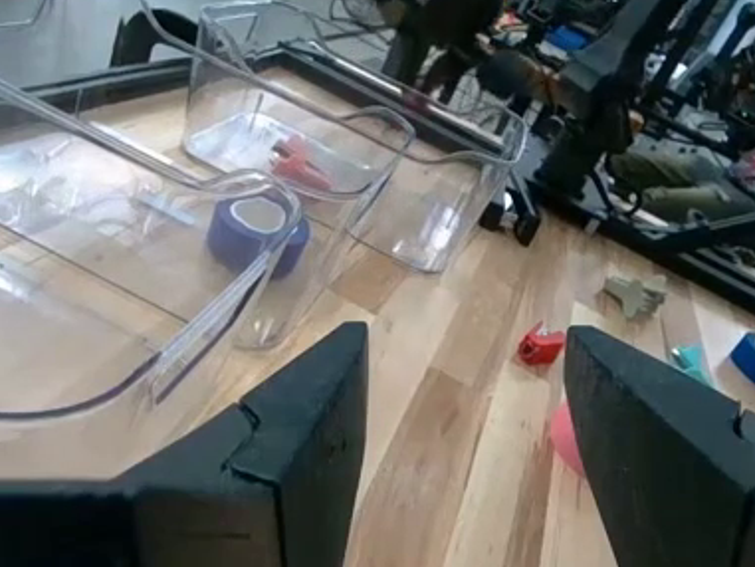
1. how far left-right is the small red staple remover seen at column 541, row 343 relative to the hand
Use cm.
8 to the right
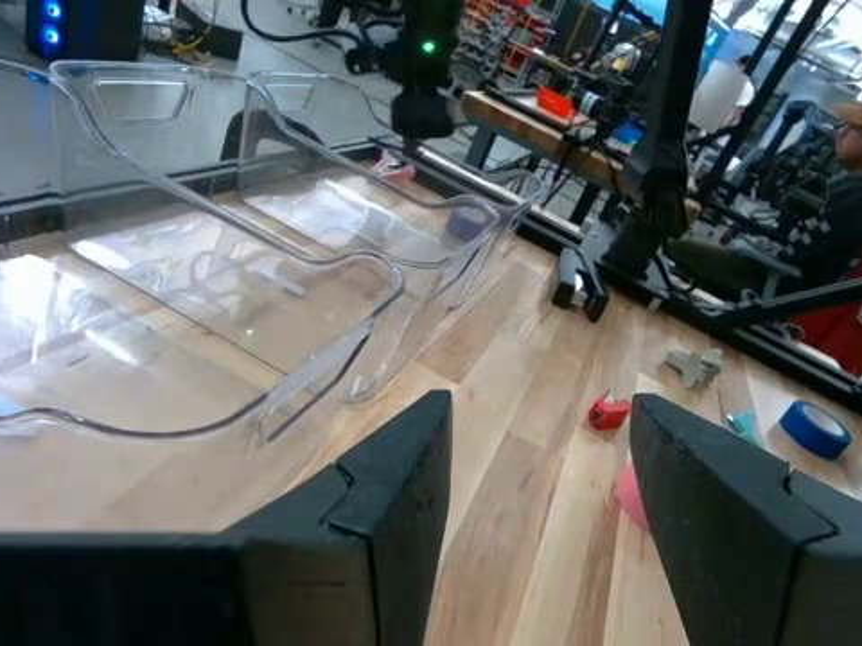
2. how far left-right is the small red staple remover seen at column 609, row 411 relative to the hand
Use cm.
8 to the right
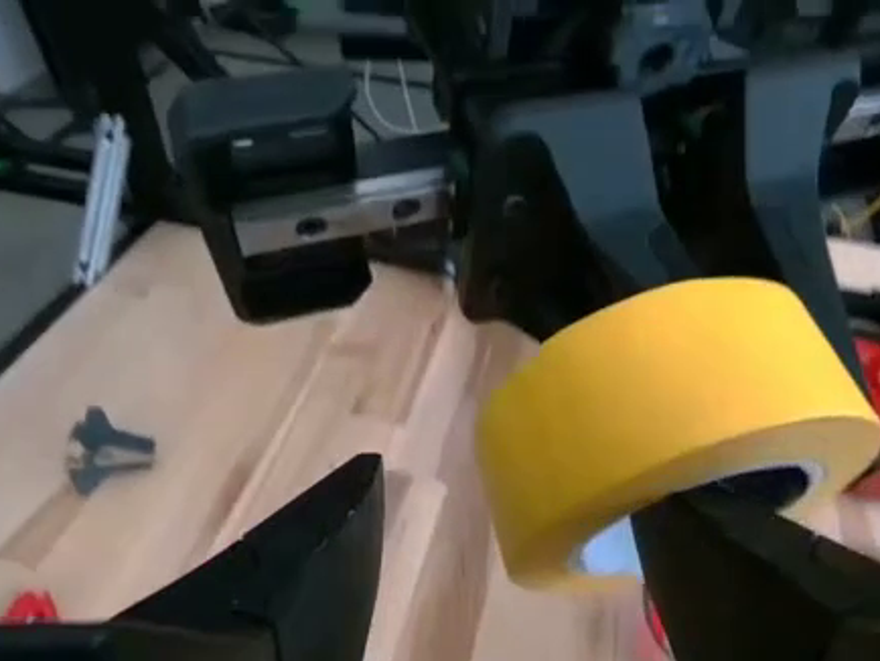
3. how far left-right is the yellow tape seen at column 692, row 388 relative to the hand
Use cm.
2 to the right
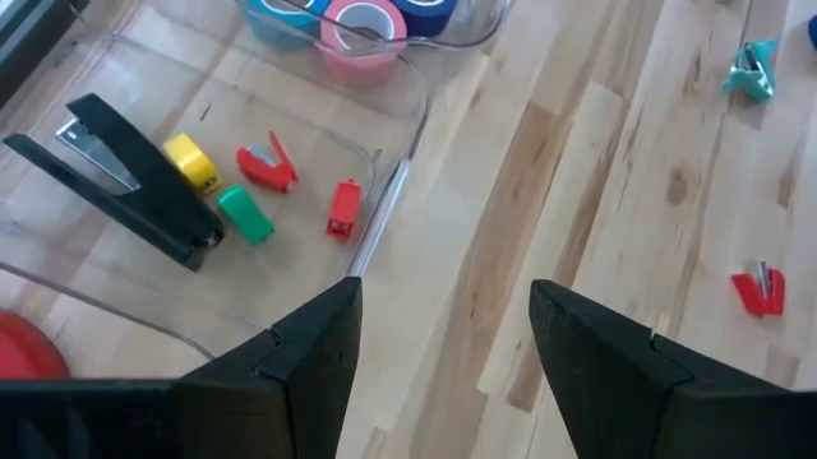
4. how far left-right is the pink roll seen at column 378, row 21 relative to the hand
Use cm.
4 to the left
